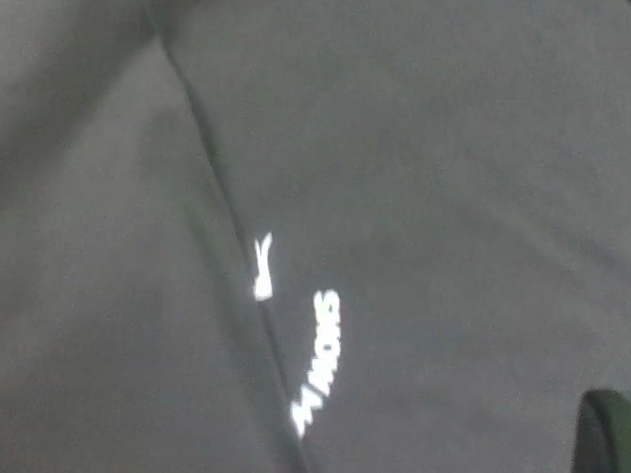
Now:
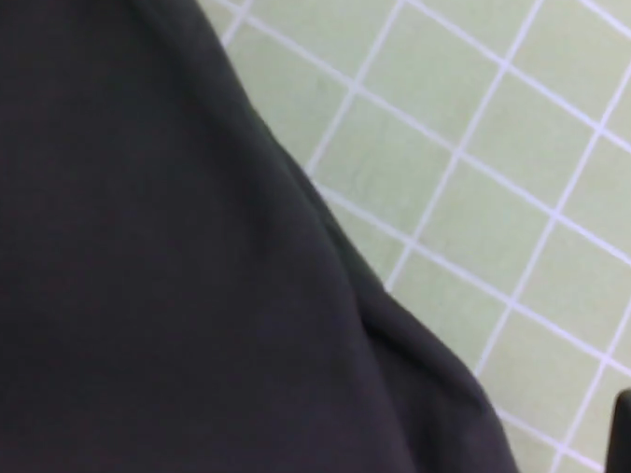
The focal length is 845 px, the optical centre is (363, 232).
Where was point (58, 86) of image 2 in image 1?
out of view
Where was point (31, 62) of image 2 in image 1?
out of view
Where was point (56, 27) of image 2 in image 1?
out of view
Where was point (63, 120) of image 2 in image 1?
out of view
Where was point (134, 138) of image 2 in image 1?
out of view
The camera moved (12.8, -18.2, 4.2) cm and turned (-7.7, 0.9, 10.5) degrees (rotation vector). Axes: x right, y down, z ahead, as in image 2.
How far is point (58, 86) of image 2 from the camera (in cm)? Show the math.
Match in image 1: out of view, so can't triangulate
Depth by eye: about 27.2 cm
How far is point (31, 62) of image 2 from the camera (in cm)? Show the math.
Match in image 1: out of view, so can't triangulate
Depth by eye: about 26.9 cm
